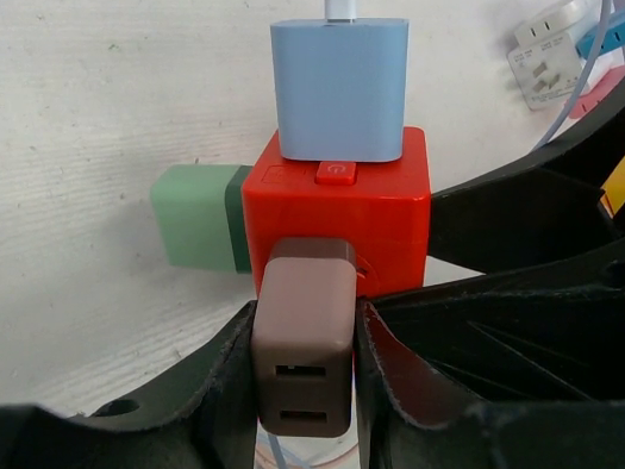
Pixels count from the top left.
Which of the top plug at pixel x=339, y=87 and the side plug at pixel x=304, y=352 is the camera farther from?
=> The top plug lies farther out.
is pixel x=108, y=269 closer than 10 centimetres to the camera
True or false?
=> false
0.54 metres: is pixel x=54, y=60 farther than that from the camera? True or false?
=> false
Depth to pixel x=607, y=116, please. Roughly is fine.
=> It's about 17 centimetres away.
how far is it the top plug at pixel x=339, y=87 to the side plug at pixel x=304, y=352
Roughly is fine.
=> I get 8 centimetres.
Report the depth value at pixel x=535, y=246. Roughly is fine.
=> 20 centimetres from the camera.
